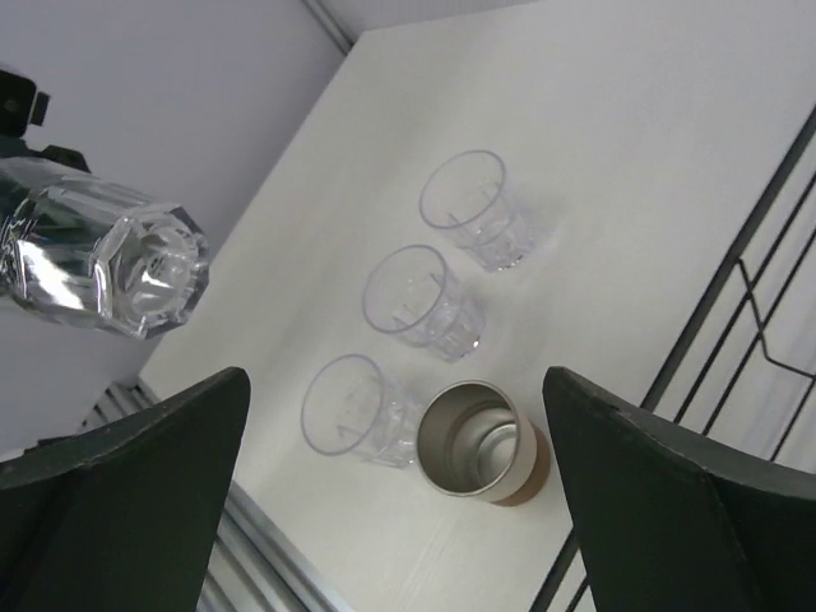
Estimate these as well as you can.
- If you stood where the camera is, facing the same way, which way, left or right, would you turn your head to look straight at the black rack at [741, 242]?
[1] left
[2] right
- [2] right
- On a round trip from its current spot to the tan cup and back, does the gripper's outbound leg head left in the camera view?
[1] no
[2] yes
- [1] no
